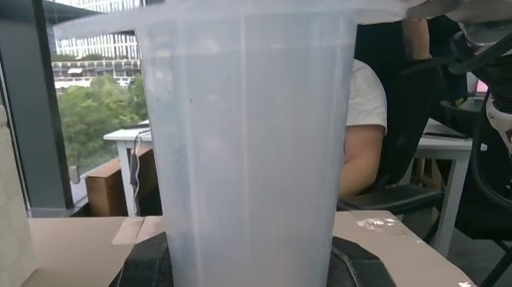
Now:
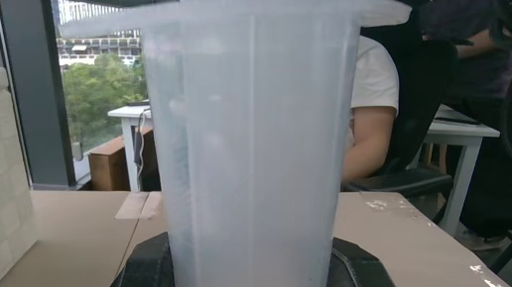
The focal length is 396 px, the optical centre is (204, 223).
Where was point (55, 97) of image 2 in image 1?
[51, 122]
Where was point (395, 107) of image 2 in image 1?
[383, 125]
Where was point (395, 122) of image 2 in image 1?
[384, 139]
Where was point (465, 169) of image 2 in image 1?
[456, 183]
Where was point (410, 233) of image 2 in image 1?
[400, 251]
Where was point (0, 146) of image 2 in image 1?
out of view
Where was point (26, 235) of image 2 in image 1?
[25, 264]
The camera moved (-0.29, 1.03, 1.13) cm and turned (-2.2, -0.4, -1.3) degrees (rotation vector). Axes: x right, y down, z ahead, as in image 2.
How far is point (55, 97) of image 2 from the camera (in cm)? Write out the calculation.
Same point in image 1: (51, 122)
Lens distortion: small
Without the rotation = (51, 122) rotated by (2.2, 0.4, 1.3) degrees = (55, 102)
Shift in y = 102 - 97 = 5 px, too small to triangulate
Depth ~ 94.6 cm
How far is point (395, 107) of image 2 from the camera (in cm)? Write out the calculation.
Same point in image 1: (383, 125)
Lens distortion: small
Without the rotation = (383, 125) rotated by (2.2, 0.4, 1.3) degrees = (391, 113)
Shift in y = 113 - 107 = 6 px, too small to triangulate
Depth ~ 87.5 cm
